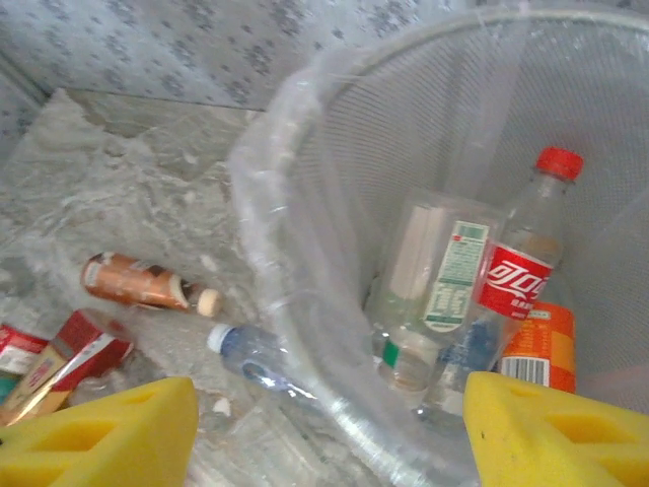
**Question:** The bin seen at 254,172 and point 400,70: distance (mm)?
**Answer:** Roughly 108 mm.

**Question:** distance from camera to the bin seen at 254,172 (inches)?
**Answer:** It's 8.4 in away.

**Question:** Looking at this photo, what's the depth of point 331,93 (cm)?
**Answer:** It's roughly 22.0 cm from the lens.

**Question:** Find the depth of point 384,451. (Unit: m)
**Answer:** Somewhere near 0.150 m.

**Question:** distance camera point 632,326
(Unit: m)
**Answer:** Close to 0.290 m.

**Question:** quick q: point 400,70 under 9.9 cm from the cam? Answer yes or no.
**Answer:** No

